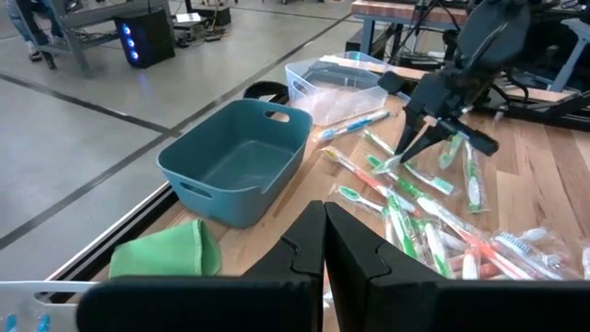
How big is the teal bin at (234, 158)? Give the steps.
Physical span ≈ 22.2 cm
Edges: (183, 204), (310, 114)
Span in pixels = √((310 − 183)² + (204 − 114)²) = 156 px
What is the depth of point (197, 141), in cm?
43.2
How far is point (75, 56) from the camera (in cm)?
284.7
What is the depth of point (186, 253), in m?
0.33
